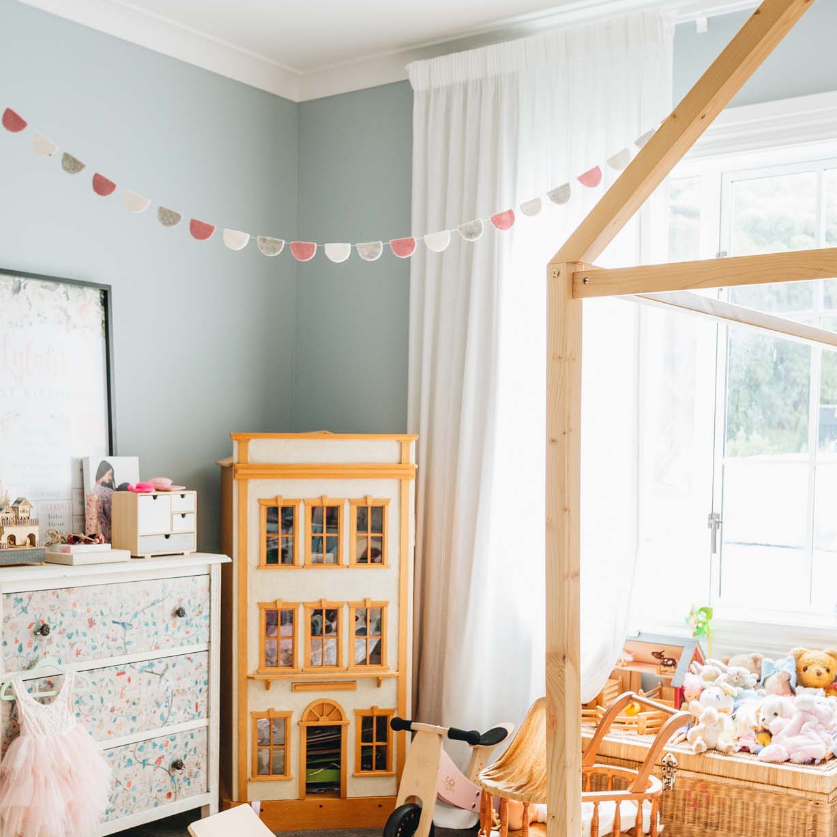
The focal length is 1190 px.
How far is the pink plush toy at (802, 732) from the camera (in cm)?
329.9
